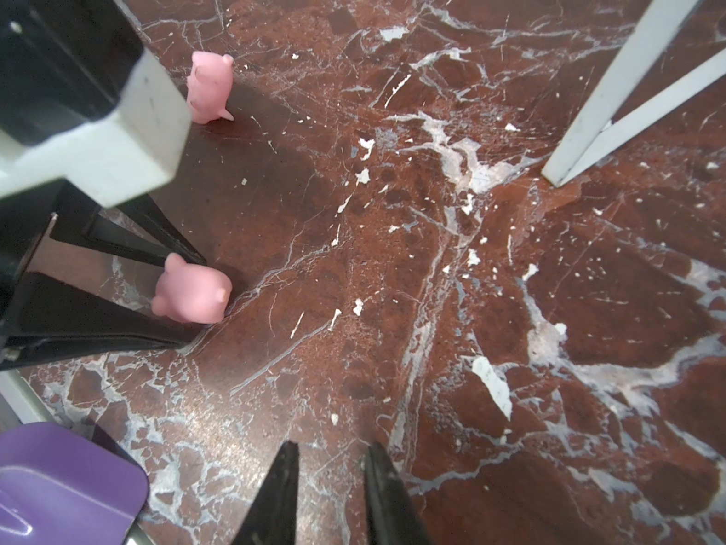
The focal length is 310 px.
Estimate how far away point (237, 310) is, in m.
0.19
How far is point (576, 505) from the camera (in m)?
0.13
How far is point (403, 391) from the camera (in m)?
0.15
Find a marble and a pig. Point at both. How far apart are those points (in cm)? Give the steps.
Marble: pixel (519, 286), depth ≈ 16.2 cm
Pig: pixel (192, 293), depth ≈ 16.8 cm
Gap in the image plane ≈ 17.3 cm
Depth gap = 16.8 - 16.2 = 0.6 cm
Straight-line distance = sqrt(gap in the image plane^2 + depth gap^2) = sqrt(17.3^2 + 0.6^2) = 17.3 cm
